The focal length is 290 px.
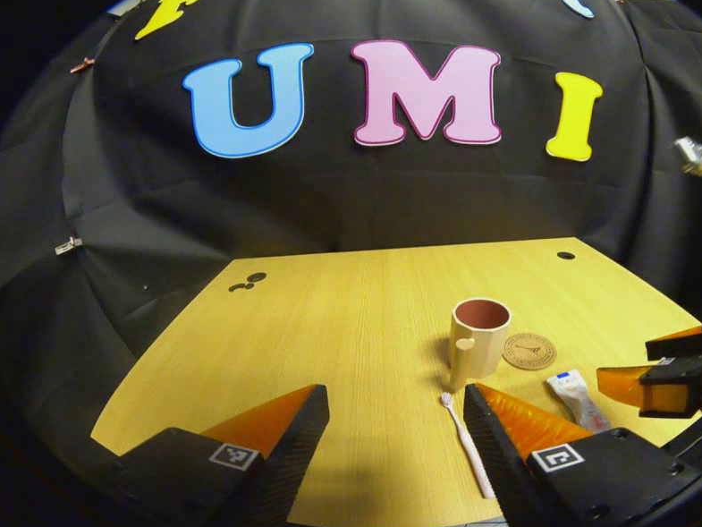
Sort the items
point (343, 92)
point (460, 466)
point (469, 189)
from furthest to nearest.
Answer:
point (469, 189), point (343, 92), point (460, 466)

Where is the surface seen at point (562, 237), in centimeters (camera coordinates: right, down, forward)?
(65.6, -9.5, 71.5)

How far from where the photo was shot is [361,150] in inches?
24.21

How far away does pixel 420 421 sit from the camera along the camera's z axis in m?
0.293

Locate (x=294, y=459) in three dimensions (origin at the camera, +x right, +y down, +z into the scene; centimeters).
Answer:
(-2.6, 8.6, 8.6)

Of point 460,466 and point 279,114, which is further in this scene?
point 279,114

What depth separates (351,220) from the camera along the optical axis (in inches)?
28.64

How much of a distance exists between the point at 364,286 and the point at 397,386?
0.967ft

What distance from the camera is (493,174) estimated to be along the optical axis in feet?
2.069

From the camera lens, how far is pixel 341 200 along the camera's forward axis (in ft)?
2.276

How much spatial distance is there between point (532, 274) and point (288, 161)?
64.8 cm

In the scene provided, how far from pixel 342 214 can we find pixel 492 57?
0.599 m

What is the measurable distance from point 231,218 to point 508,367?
2.387ft

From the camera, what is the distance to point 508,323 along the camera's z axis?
0.298m

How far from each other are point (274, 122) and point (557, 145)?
71.9 centimetres

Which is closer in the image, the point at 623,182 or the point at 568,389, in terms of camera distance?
the point at 568,389

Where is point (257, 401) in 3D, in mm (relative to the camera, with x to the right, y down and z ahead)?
(-140, 216, 347)

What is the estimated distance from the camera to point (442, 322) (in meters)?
0.469

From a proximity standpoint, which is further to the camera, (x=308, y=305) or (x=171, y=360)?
(x=308, y=305)

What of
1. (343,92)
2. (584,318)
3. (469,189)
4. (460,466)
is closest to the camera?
(460,466)

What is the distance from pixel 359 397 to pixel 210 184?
64.5 centimetres

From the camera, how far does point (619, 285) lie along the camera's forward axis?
449mm

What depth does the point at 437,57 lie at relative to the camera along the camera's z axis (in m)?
0.467
